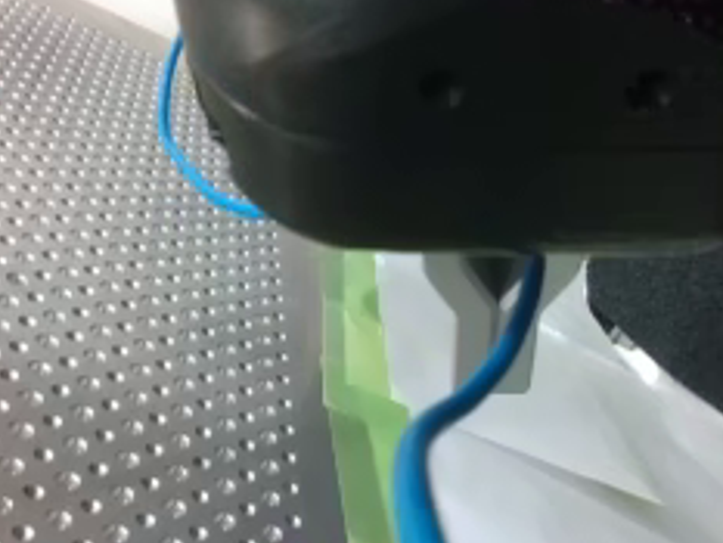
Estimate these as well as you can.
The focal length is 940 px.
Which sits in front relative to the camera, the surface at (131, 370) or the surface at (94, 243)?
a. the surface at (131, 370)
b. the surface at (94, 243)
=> a
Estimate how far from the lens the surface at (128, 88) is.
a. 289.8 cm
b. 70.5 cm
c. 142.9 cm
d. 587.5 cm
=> b
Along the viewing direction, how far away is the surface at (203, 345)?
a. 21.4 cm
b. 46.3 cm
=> b
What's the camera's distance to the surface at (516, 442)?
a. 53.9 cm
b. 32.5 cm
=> a
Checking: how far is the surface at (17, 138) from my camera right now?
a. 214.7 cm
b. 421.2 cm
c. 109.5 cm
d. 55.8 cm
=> d
